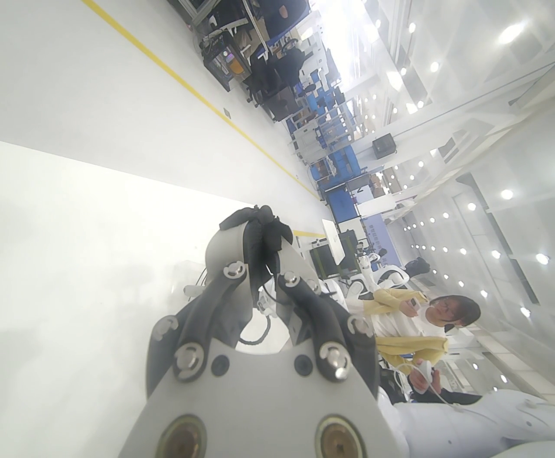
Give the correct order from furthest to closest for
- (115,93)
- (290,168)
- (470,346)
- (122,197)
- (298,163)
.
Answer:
(470,346) → (298,163) → (290,168) → (115,93) → (122,197)

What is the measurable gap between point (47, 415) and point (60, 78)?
5.046ft

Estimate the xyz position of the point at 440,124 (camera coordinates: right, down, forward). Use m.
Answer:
(4.878, -2.888, 5.421)

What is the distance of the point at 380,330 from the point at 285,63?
4.211 meters

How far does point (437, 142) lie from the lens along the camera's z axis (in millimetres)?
5693

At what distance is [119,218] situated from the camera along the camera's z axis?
393 millimetres

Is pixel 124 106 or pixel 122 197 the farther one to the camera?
pixel 124 106

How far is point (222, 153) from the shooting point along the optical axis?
2.195m

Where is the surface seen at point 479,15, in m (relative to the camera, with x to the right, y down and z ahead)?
(4.533, -4.518, 4.112)

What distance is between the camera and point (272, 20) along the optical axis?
8.352ft

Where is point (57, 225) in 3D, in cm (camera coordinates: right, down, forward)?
(-33.3, -0.3, 30.6)

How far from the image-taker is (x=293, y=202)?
12.715 feet

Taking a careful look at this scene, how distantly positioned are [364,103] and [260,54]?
4921 millimetres

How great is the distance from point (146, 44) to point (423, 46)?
24.299 feet

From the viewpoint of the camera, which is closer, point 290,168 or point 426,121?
point 290,168

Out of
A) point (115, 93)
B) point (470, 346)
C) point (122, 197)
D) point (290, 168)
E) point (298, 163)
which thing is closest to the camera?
point (122, 197)

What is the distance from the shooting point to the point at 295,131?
569.8 centimetres

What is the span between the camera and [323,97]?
5.969 m

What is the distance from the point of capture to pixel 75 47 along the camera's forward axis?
1.147m

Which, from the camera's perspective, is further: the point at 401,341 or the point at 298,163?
the point at 298,163

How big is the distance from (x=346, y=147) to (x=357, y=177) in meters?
1.004

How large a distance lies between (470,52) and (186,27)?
653.7 centimetres

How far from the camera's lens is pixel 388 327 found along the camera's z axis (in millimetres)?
1359
